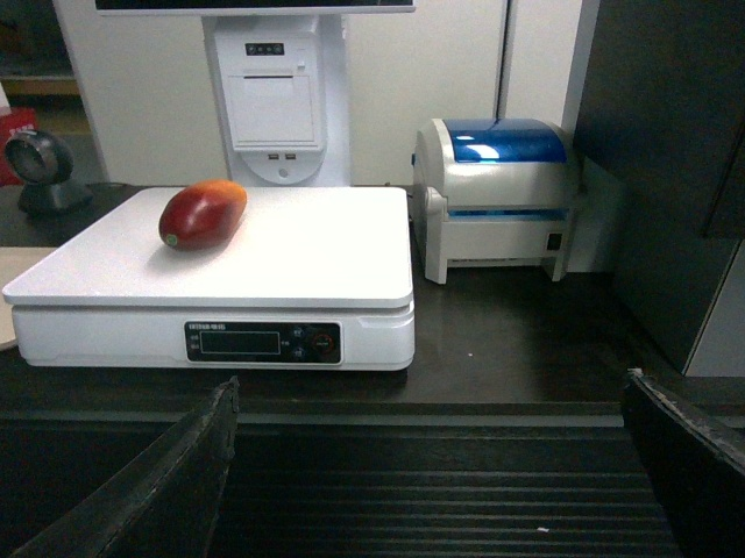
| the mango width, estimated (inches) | 2.9 |
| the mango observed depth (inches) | 16.7 |
